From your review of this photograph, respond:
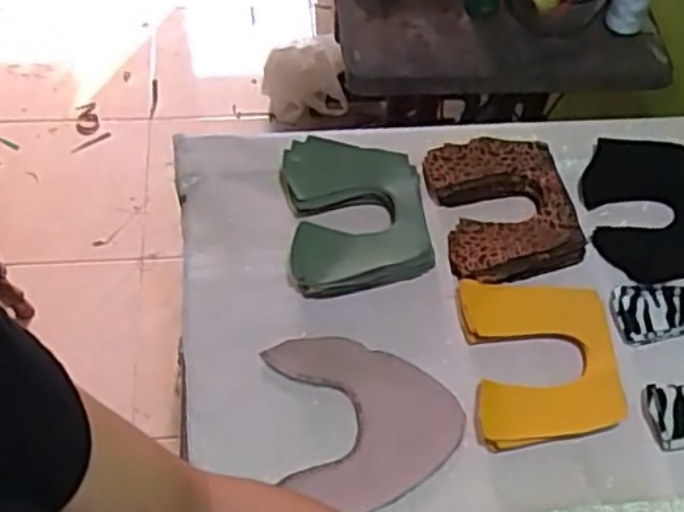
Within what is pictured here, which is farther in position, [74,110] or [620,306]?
[74,110]

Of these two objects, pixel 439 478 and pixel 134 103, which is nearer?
pixel 439 478

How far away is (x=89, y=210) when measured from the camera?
5.843 feet

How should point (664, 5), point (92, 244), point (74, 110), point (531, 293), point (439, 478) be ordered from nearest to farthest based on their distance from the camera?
point (439, 478)
point (531, 293)
point (664, 5)
point (92, 244)
point (74, 110)

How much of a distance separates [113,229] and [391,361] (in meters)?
1.196

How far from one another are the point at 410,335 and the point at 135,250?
111.9 cm

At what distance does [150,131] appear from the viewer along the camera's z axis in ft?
6.187

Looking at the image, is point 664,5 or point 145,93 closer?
point 664,5

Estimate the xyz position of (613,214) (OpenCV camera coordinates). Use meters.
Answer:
(0.278, -0.042, 0.797)

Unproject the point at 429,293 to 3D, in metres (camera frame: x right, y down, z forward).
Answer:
(0.083, 0.036, 0.733)

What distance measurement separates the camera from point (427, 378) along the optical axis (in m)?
0.674

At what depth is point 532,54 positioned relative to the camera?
0.954 metres

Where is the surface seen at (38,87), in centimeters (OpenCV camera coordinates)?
(-74.8, -41.3, 199.5)

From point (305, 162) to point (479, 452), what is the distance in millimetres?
328

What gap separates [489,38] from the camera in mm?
961

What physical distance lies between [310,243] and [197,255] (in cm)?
12.0

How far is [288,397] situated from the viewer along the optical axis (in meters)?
0.674

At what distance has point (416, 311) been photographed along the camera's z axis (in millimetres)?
718

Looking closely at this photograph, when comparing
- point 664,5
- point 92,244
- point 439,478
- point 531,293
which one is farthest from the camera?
point 92,244

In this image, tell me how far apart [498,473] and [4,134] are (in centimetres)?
162.2

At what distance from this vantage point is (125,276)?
1.668 meters

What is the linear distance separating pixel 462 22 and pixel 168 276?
90.2cm

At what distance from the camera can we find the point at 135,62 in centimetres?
205.4
